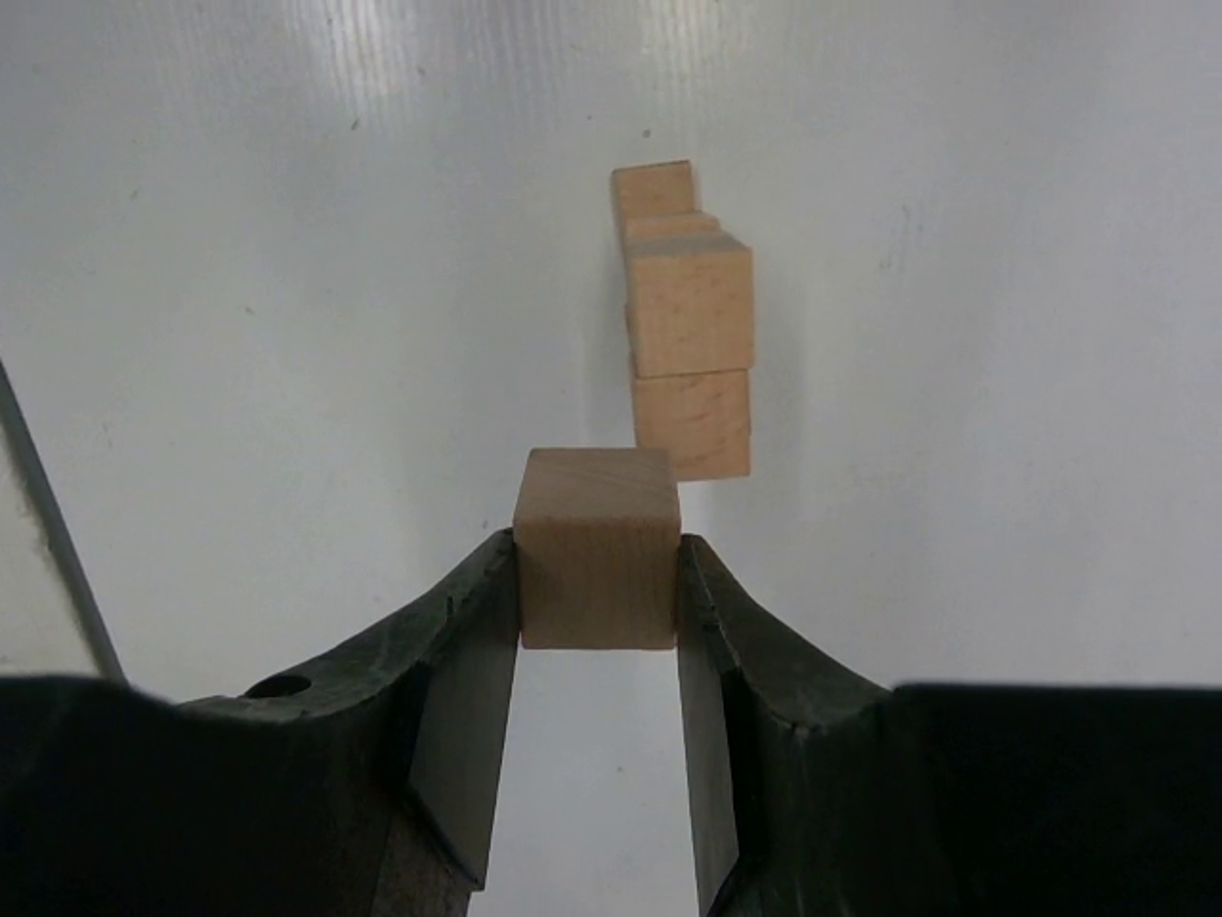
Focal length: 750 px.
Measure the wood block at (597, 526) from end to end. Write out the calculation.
True size ≈ 3.9 cm
Edges: (597, 449), (597, 648)
Size in the image = 648 − 449 = 199 px
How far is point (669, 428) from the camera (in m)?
0.195
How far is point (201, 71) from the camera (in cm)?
27.9
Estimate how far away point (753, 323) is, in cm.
18.7
